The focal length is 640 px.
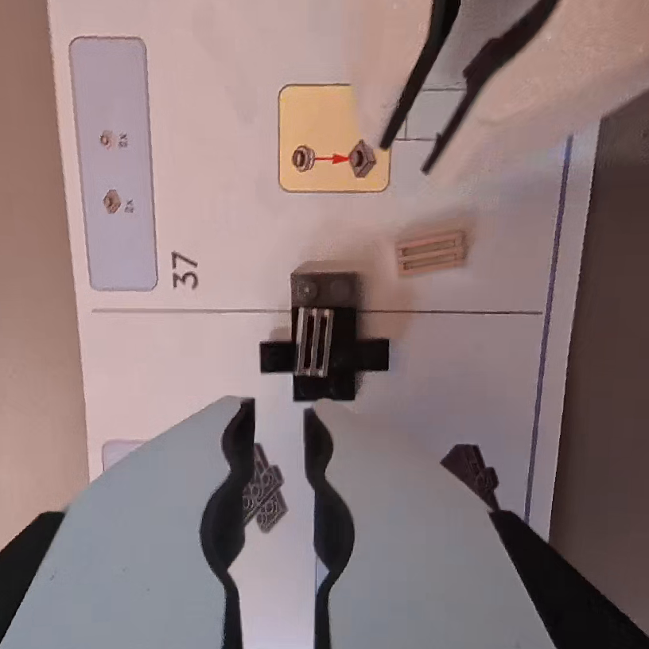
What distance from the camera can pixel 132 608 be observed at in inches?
2.83

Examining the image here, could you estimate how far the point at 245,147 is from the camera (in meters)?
0.163

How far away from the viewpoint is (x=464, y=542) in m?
0.086

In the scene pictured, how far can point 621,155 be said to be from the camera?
0.168 m

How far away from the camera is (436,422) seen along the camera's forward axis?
0.561 feet

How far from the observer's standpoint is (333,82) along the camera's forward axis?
0.534 ft

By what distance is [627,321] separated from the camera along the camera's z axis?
171mm

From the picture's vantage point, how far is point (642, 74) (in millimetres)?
102

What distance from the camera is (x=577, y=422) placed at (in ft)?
0.568
